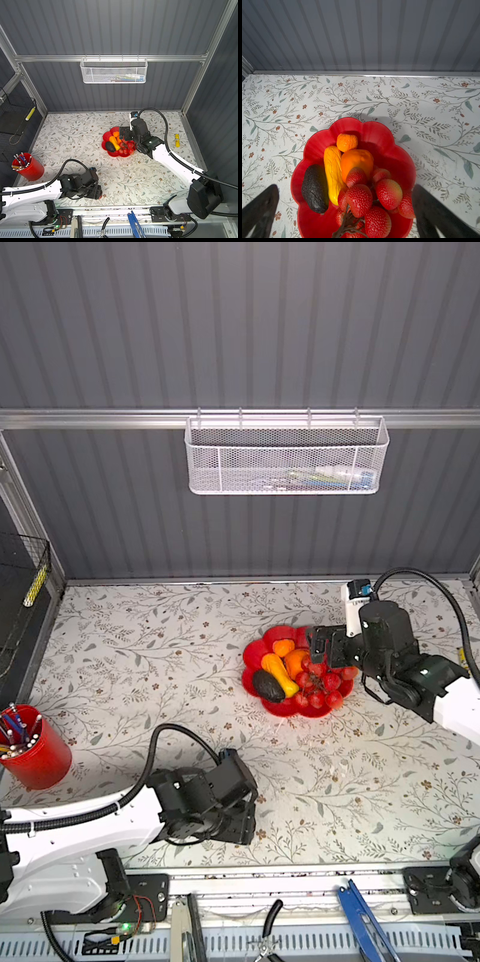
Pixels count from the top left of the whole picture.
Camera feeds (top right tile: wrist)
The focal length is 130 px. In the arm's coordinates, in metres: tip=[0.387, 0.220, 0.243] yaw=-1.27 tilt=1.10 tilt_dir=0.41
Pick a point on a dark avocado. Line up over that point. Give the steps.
Dark avocado: at (314, 189)
Where the gripper would land: (361, 204)
Offset right in the image ~ -0.097 m
Offset up in the image ~ 0.030 m
Image right, in the arm's axes = (cos(yaw), sin(yaw)) = (cos(-1.27), sin(-1.27)) = (0.296, -0.955)
Image up, in the arm's axes = (-sin(yaw), cos(yaw)) = (0.955, 0.296)
Move = offset right * image right + offset up * image up = -0.097 * (0.296, -0.955) + 0.030 * (0.955, 0.296) = (0.000, 0.102) m
New position = tip + move = (0.387, 0.220) + (0.000, 0.102) = (0.387, 0.322) m
Distance to move = sqrt(0.000**2 + 0.102**2) = 0.102 m
Lined up to begin with (within 0.02 m)? 0.102 >= 0.02, so no
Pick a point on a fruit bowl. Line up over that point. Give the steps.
Fruit bowl: at (378, 132)
Where the gripper would land: (361, 204)
Offset right in the image ~ 0.043 m
Offset up in the image ~ 0.142 m
Image right, in the arm's axes = (cos(yaw), sin(yaw)) = (cos(-1.27), sin(-1.27)) = (0.296, -0.955)
Image up, in the arm's axes = (-sin(yaw), cos(yaw)) = (0.955, 0.296)
Move = offset right * image right + offset up * image up = 0.043 * (0.296, -0.955) + 0.142 * (0.955, 0.296) = (0.148, 0.001) m
New position = tip + move = (0.387, 0.220) + (0.148, 0.001) = (0.535, 0.221) m
Distance to move = sqrt(0.148**2 + 0.001**2) = 0.148 m
Lined up to begin with (within 0.02 m)? 0.148 >= 0.02, so no
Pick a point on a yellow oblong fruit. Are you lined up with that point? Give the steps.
Yellow oblong fruit: at (333, 171)
Where the gripper would land: (361, 204)
Offset right in the image ~ -0.065 m
Offset up in the image ~ 0.065 m
Image right, in the arm's axes = (cos(yaw), sin(yaw)) = (cos(-1.27), sin(-1.27)) = (0.296, -0.955)
Image up, in the arm's axes = (-sin(yaw), cos(yaw)) = (0.955, 0.296)
Move = offset right * image right + offset up * image up = -0.065 * (0.296, -0.955) + 0.065 * (0.955, 0.296) = (0.043, 0.081) m
New position = tip + move = (0.387, 0.220) + (0.043, 0.081) = (0.430, 0.301) m
Distance to move = sqrt(0.043**2 + 0.081**2) = 0.092 m
Lined up (within 0.02 m)? 0.092 >= 0.02, so no
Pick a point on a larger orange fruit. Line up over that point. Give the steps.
Larger orange fruit: at (355, 162)
Where the gripper would land: (361, 204)
Offset right in the image ~ -0.012 m
Offset up in the image ~ 0.070 m
Image right, in the arm's axes = (cos(yaw), sin(yaw)) = (cos(-1.27), sin(-1.27)) = (0.296, -0.955)
Image up, in the arm's axes = (-sin(yaw), cos(yaw)) = (0.955, 0.296)
Move = offset right * image right + offset up * image up = -0.012 * (0.296, -0.955) + 0.070 * (0.955, 0.296) = (0.063, 0.032) m
New position = tip + move = (0.387, 0.220) + (0.063, 0.032) = (0.450, 0.252) m
Distance to move = sqrt(0.063**2 + 0.032**2) = 0.071 m
Lined up to begin with (within 0.02 m)? 0.071 >= 0.02, so no
